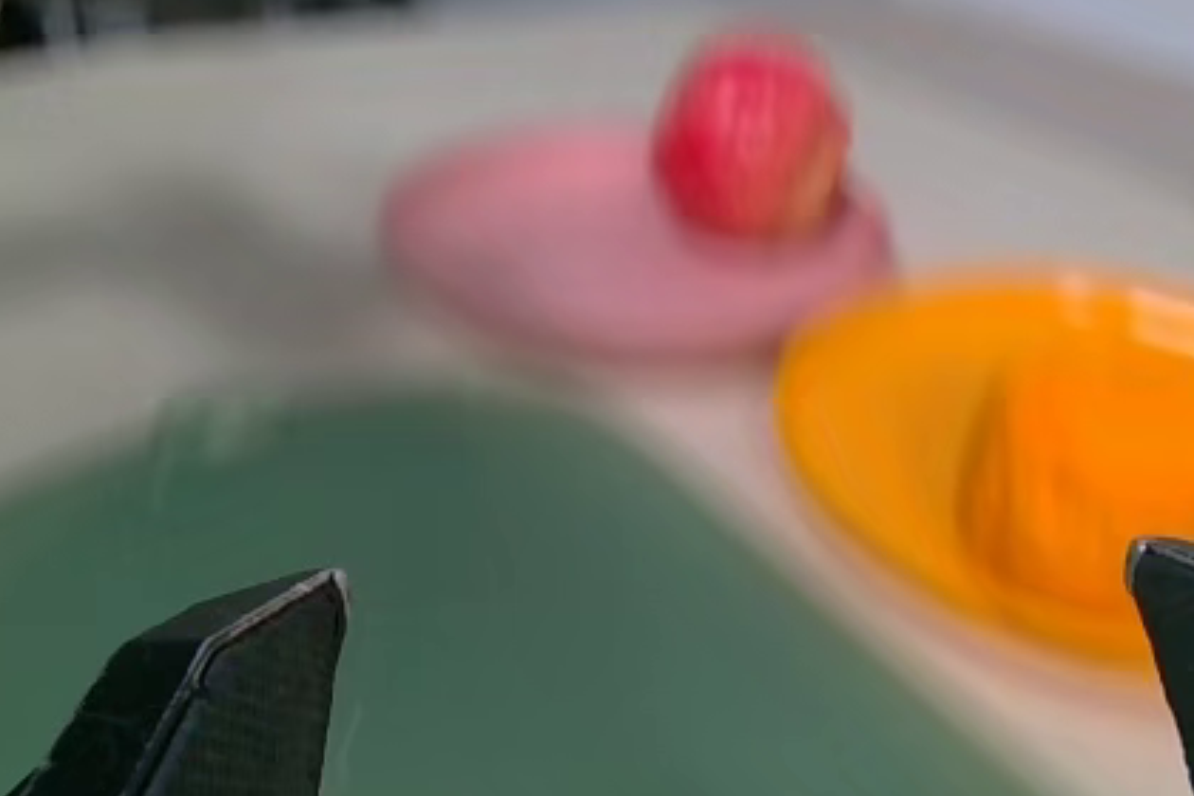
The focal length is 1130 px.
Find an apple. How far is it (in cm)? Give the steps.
Position in the image: (751, 129)
Edge pixels: (751, 35), (751, 237)
Span in pixels = 237 − 35 = 202 px
Real span ≈ 7.8 cm
Depth = focal length × real span ÷ span in pixels = 1130 × 7.8 ÷ 202 = 43.6 cm
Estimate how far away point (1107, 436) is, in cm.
30.0
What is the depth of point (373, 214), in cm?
47.2
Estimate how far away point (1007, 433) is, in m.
0.309
